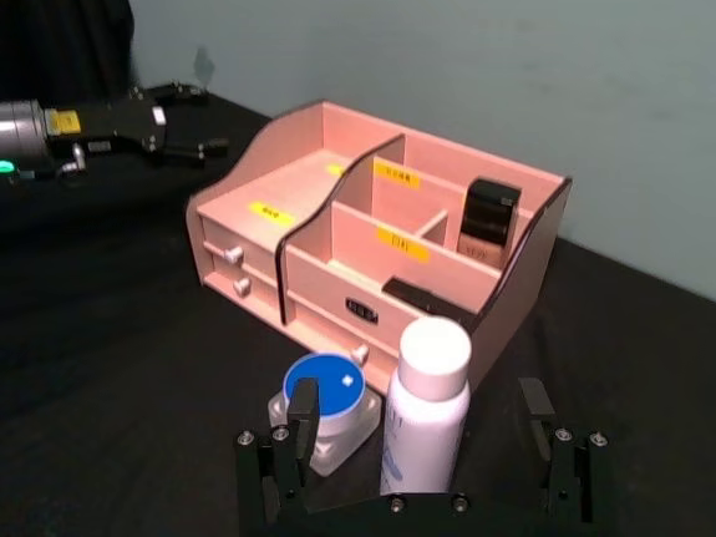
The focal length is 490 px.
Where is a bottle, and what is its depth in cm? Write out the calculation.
Location: (430, 390)
Edge pixels: (387, 403), (466, 409)
Apparent size = √((466 - 387)² + (409 - 403)²) = 79 px
True size ≈ 4.1 cm
Distance = focal length · true size / apparent size = 490 · 4.1 / 79 = 25.4 cm
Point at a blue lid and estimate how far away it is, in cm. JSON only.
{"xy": [341, 381], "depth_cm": 32.8}
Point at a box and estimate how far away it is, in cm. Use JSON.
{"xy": [341, 201], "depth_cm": 42.9}
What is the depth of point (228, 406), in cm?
36.9
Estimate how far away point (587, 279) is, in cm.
51.8
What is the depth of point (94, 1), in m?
0.93
